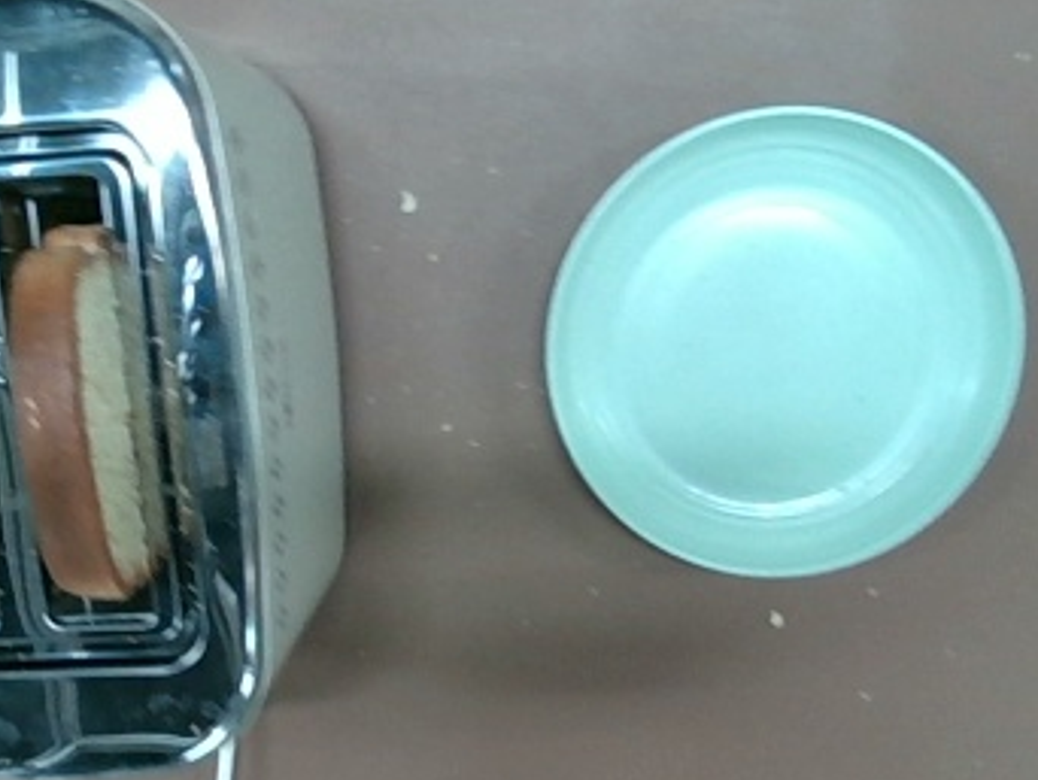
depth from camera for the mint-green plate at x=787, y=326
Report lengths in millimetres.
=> ~510 mm
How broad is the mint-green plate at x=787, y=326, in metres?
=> ~0.199 m
